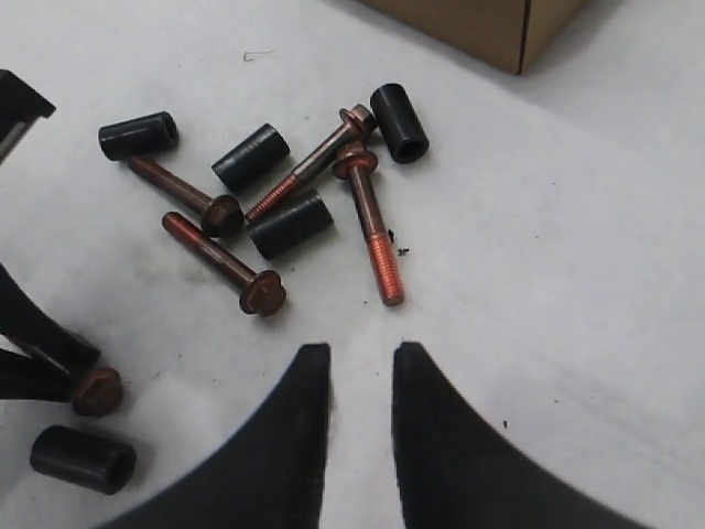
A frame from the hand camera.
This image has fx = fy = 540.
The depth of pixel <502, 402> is 20 cm.
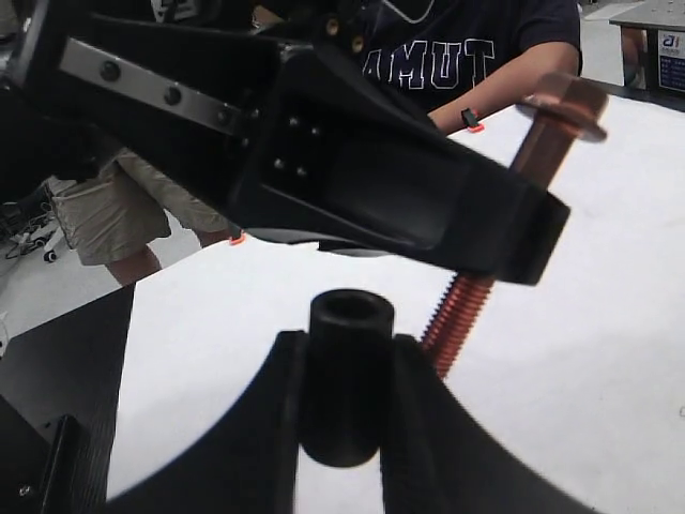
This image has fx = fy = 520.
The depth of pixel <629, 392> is 29 cm.
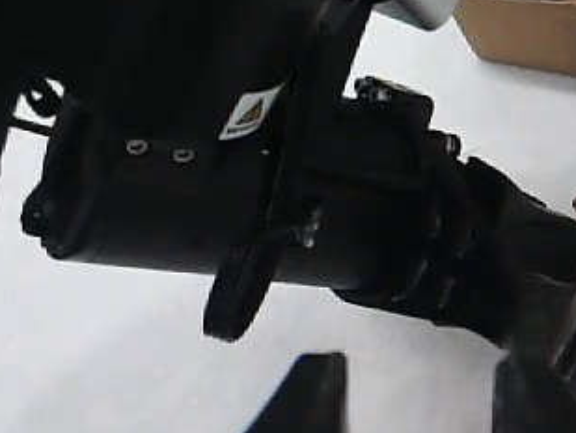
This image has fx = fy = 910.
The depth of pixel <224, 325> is 26 cm.
